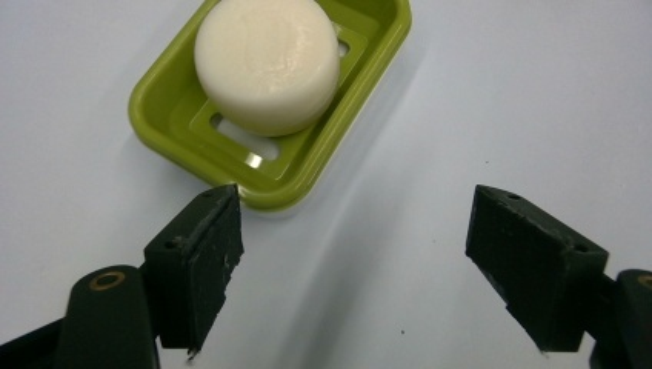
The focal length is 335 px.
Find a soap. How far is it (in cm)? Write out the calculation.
Pixel: (266, 64)
Opposite edges: (199, 81), (337, 81)
Size in the image = 337 − 199 = 138 px
True size ≈ 6.1 cm
Depth = focal length × true size / size in the image = 335 × 6.1 / 138 = 14.8 cm
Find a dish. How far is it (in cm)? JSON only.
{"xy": [168, 103], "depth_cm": 16.1}
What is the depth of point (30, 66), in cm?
19.8
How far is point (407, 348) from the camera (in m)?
0.16
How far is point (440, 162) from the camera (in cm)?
17.7
